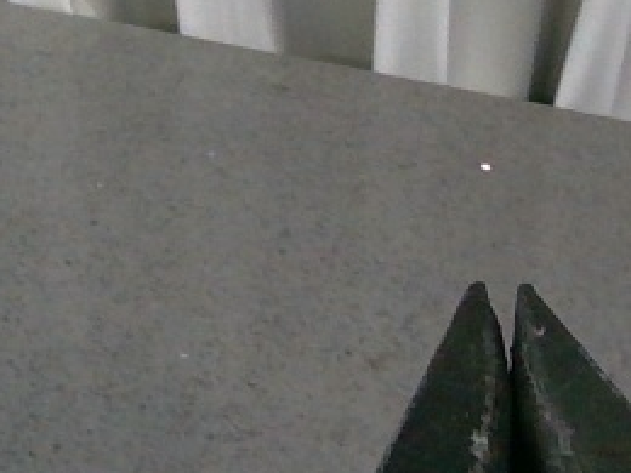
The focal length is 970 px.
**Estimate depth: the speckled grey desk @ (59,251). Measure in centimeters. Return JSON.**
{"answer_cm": 52.3}

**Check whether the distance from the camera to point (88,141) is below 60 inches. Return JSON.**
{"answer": true}

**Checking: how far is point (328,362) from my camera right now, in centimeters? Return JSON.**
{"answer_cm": 46.5}

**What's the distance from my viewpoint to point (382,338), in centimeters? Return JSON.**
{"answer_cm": 47.6}

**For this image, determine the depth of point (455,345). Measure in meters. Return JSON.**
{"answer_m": 0.088}

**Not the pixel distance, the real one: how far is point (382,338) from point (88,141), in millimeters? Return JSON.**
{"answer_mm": 233}

